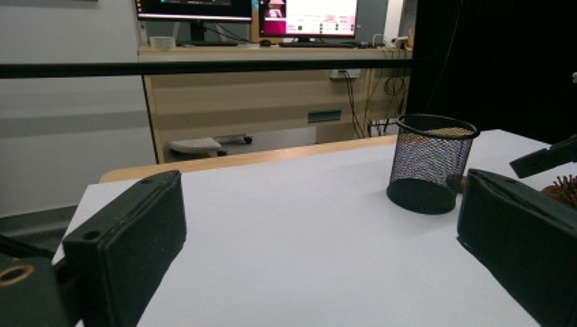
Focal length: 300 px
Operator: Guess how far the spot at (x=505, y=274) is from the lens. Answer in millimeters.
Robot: Roughly 76 mm.
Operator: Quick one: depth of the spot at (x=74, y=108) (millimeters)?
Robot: About 1195 mm.
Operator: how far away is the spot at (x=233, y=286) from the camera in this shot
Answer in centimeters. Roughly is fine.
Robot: Maybe 24 cm.
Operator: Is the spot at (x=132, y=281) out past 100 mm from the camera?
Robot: no
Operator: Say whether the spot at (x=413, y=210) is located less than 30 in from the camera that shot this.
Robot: yes
